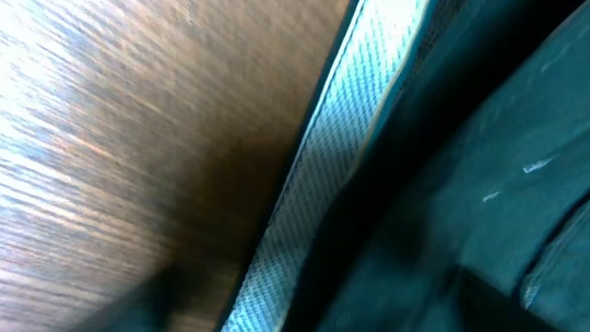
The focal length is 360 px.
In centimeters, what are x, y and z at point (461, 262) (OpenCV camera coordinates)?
(6.1, 3.6, 12.7)

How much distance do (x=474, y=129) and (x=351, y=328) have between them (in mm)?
75

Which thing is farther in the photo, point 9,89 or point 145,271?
point 145,271

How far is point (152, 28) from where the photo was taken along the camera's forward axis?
0.239 feet

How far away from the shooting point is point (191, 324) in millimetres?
110

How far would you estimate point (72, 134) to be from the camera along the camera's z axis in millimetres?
76

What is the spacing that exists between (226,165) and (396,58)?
0.051 m

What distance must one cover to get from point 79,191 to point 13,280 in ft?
0.087

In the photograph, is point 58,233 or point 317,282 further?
point 317,282

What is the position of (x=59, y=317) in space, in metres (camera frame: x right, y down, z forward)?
(-0.059, 0.038, 0.094)

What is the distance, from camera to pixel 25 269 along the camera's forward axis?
0.280 feet

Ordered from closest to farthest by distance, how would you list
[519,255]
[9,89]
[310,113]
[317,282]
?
[9,89]
[310,113]
[317,282]
[519,255]

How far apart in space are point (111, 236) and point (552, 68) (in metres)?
0.134

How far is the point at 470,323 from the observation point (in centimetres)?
8.0

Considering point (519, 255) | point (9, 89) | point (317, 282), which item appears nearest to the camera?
point (9, 89)

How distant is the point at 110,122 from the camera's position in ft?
0.256

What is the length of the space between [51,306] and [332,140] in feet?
0.269

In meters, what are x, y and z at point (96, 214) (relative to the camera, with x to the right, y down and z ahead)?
(-0.046, 0.011, 0.085)

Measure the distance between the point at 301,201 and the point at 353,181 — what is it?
1.6 cm

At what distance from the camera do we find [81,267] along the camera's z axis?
0.295 feet

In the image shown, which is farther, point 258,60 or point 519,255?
point 519,255

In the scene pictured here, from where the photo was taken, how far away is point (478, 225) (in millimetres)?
123

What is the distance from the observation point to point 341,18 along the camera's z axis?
0.085 m
